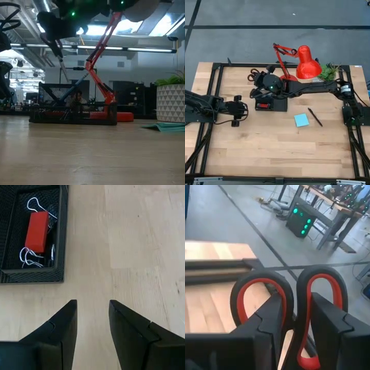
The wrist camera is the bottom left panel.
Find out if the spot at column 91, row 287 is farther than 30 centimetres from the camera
No.

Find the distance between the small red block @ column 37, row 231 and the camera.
Approx. 17 centimetres.

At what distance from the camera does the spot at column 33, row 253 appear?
Approx. 17 centimetres.

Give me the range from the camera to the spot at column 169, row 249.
Approx. 19 centimetres.

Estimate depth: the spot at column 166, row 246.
Approx. 19 centimetres.

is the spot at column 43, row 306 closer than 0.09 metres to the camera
No.

